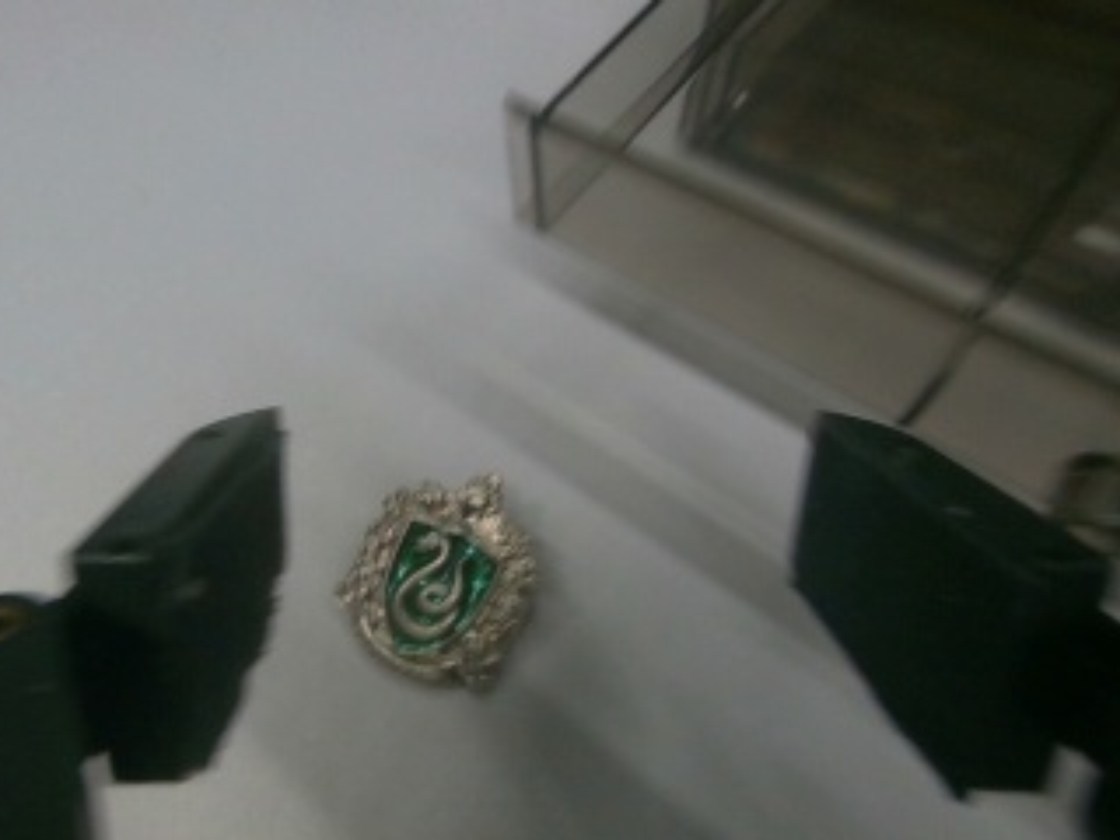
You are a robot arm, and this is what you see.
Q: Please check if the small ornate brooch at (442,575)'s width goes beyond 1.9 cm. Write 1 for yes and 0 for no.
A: 1
